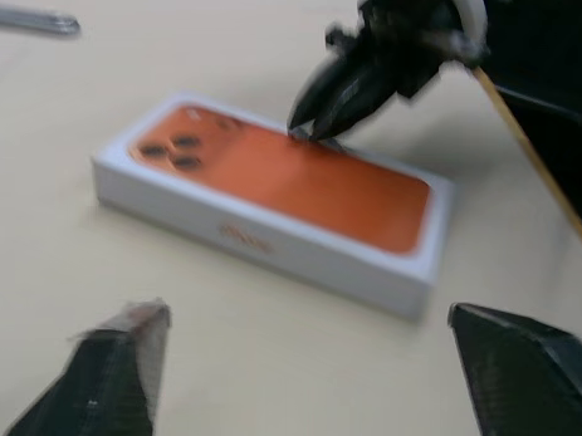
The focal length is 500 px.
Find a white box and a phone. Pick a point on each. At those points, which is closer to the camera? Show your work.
White box: at (391, 280), depth ≈ 23.1 cm
Phone: at (277, 172), depth ≈ 26.2 cm
Comparison: 23.1 < 26.2
Closer: white box
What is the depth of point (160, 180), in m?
0.24
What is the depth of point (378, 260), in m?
0.23
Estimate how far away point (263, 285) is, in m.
0.23
